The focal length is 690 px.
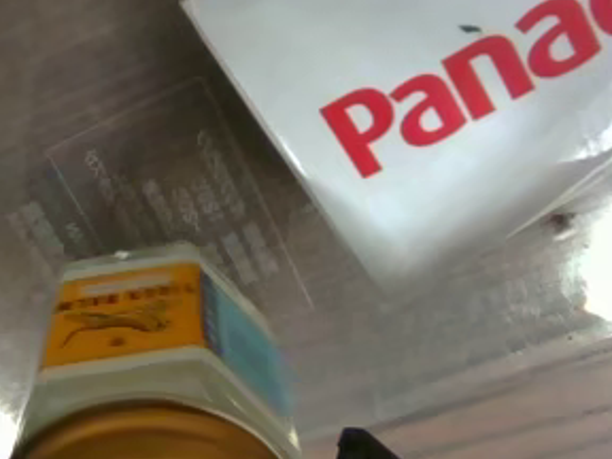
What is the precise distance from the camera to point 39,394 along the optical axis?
8.7 centimetres

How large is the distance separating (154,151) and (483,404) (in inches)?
3.37

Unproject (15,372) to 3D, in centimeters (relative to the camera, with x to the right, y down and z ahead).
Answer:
(-5.8, 2.9, 13.0)

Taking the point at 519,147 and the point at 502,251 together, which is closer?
the point at 519,147

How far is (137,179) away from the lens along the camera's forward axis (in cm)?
11.6

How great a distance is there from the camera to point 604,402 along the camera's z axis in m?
0.154

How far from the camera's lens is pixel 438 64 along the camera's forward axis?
80 mm

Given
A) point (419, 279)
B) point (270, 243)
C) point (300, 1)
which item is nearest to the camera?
point (300, 1)

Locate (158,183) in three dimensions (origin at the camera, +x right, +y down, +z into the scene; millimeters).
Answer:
(-26, -8, 117)

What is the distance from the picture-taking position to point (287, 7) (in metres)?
0.077

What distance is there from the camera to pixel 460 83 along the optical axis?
0.267 feet

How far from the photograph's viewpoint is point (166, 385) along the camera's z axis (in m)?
0.087

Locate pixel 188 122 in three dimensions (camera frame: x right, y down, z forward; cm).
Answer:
(-2.0, -1.8, 11.3)

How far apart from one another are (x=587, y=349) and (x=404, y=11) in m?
0.094

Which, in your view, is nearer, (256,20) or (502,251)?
(256,20)

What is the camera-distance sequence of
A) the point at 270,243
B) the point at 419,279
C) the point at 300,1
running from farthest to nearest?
the point at 270,243 → the point at 419,279 → the point at 300,1

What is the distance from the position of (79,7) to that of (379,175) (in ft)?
0.177

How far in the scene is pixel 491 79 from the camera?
0.267 ft

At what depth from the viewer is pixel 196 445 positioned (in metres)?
0.080

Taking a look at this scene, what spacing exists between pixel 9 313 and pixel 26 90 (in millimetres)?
44

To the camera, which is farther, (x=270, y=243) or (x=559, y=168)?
(x=270, y=243)

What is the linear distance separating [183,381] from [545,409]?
3.62 inches

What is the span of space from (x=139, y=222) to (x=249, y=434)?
0.049 metres
